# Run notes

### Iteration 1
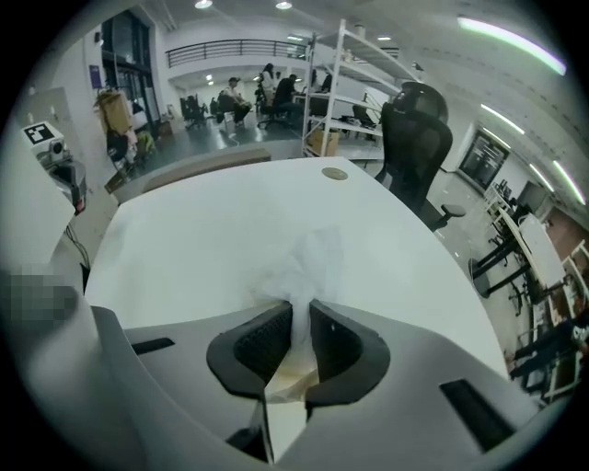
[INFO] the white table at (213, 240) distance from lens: 6.2 inches

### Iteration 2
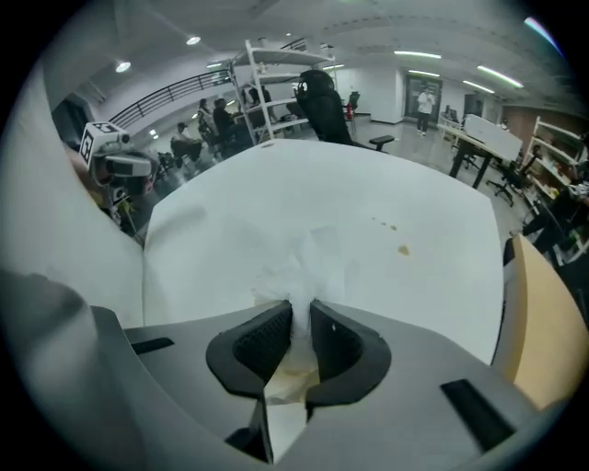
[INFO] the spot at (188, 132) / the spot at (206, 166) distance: 59.4 inches

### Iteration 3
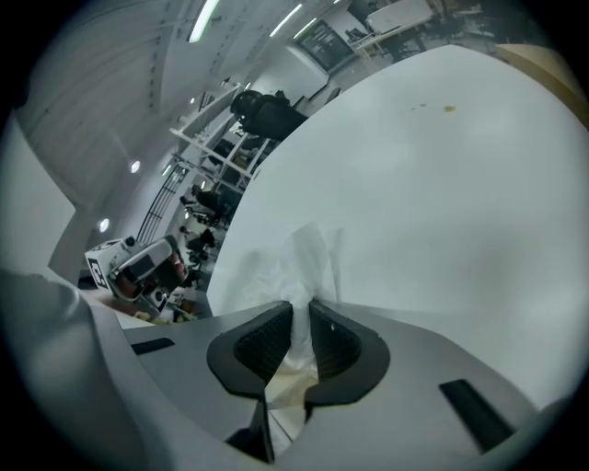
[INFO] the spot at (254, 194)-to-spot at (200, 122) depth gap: 47.3 inches
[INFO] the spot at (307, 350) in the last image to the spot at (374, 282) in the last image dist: 3.1 inches
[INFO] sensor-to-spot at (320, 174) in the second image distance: 10.8 inches
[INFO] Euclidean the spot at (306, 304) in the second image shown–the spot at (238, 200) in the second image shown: 9.5 inches
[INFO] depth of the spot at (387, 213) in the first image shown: 8.5 inches
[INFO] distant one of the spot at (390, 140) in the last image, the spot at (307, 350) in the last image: The spot at (390, 140) in the last image
